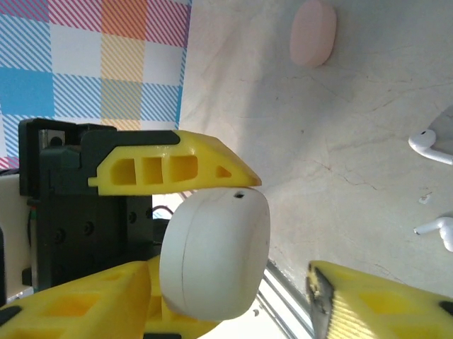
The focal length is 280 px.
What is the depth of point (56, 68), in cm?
54.0
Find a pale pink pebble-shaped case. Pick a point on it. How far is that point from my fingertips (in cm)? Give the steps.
Where the fingertips would meet: pixel (227, 275), depth: about 9.3 cm
Pale pink pebble-shaped case: pixel (315, 20), depth: about 25.5 cm
Ahead = object depth - fingertip depth = 25.5 - 9.3 = 16.2 cm
Right of the fingertips: about 8.4 cm
Down from the fingertips: about -17.4 cm
Straight-line distance = sqrt(ahead^2 + right^2 + down^2) = sqrt(16.2^2 + 8.4^2 + (-17.4)^2) = 25.2 cm
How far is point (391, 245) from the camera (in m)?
0.227
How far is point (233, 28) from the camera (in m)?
0.420
